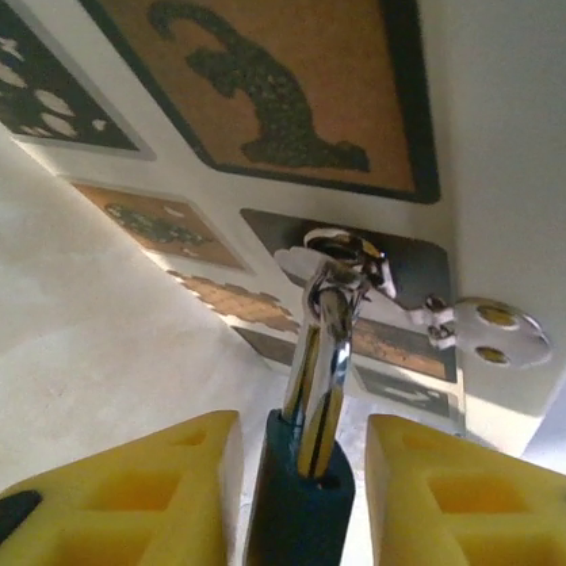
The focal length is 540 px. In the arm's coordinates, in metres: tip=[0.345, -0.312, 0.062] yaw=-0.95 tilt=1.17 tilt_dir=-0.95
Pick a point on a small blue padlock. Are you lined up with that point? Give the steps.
Small blue padlock: at (298, 509)
Going straight down, the gripper lands at: (102, 371)
Offset right in the image ≈ -0.017 m, after correcting for the viewing angle (in raw pixels, the point is right of the landing spot)
Offset up in the image ≈ 0.004 m
Image right, in the arm's axes = (cos(yaw), sin(yaw)) = (cos(-0.95), sin(-0.95)) = (0.582, -0.813)
Image up, in the arm's axes = (-sin(yaw), cos(yaw)) = (0.813, 0.582)
Move = offset right * image right + offset up * image up = -0.017 * (0.582, -0.813) + 0.004 * (0.813, 0.582) = (-0.007, 0.016) m
Target = tip + move = (0.345, -0.312) + (-0.007, 0.016) = (0.338, -0.296) m
Length of the move = sqrt((-0.007)^2 + 0.016^2) = 0.017 m
Lined up (within 0.02 m)? 0.017 < 0.02, so yes
